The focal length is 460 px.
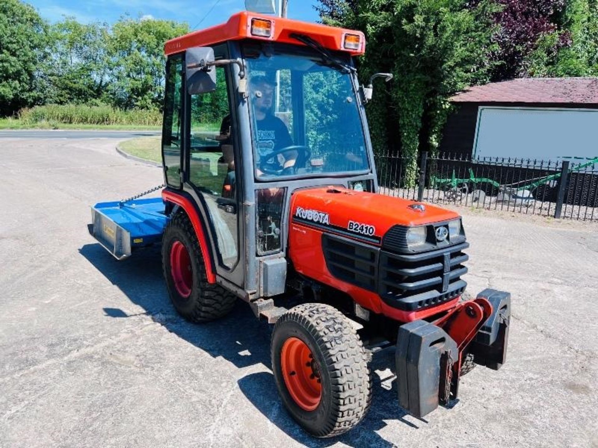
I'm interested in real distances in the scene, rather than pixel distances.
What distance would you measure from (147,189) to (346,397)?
30.6 feet

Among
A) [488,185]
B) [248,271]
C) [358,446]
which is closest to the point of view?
[358,446]

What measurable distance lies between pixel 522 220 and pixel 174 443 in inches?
351

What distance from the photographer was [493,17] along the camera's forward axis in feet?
44.7

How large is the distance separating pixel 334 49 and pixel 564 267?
497 centimetres

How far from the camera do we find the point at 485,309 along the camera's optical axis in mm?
2938

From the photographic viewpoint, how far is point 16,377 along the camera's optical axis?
3.53 meters

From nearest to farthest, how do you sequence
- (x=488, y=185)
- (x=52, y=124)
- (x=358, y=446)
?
(x=358, y=446) < (x=488, y=185) < (x=52, y=124)

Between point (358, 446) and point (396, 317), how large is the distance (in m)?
0.84

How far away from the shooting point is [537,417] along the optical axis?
10.7 feet

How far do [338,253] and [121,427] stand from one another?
1.81 meters

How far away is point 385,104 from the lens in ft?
43.3

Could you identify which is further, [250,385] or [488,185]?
[488,185]

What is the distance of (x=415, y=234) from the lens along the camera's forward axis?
2824 millimetres

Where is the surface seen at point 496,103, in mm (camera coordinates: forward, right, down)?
(12930, 5514, -3359)

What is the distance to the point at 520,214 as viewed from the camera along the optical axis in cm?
1033

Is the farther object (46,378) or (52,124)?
(52,124)

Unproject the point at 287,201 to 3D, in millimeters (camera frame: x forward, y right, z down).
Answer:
(3453, -85, -171)

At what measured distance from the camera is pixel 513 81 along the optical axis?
1426 centimetres

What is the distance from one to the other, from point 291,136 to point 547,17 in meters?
16.5

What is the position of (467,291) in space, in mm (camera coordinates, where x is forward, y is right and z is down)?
(5375, 1960, 778)

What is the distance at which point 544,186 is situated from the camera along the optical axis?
11953 mm

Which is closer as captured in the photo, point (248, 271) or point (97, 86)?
point (248, 271)
